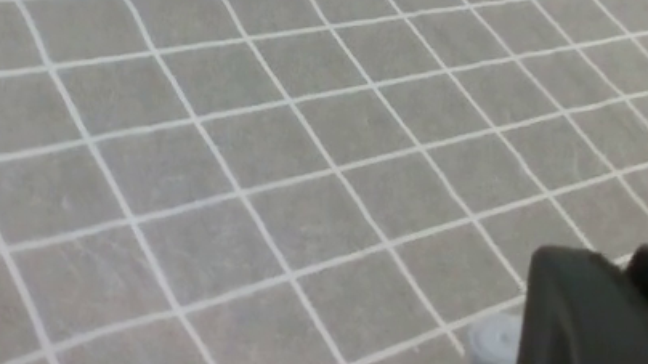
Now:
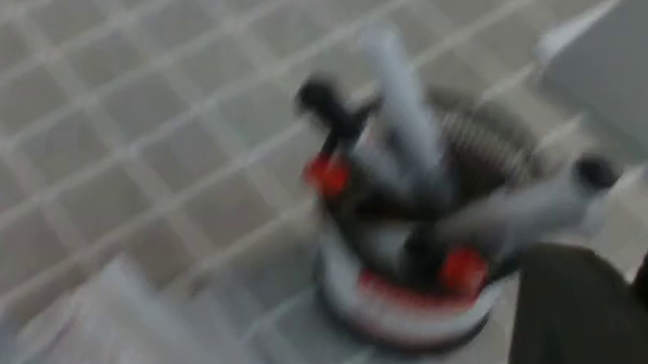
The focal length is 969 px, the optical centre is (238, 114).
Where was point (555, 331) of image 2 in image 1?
on the gripper
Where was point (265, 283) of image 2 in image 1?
out of view
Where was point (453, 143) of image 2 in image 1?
out of view
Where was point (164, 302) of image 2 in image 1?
out of view
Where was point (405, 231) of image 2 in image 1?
out of view
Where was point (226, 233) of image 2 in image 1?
out of view
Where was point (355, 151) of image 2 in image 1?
out of view
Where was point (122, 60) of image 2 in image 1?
out of view
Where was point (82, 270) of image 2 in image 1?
out of view
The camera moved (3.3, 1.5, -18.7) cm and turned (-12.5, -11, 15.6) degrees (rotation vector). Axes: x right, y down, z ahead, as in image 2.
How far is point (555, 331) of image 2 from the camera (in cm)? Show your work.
In image 1: it moves with the camera, so can't triangulate
Depth by eye: about 9.7 cm
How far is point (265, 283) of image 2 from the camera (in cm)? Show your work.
In image 1: out of view, so can't triangulate
Depth by eye: about 45.0 cm
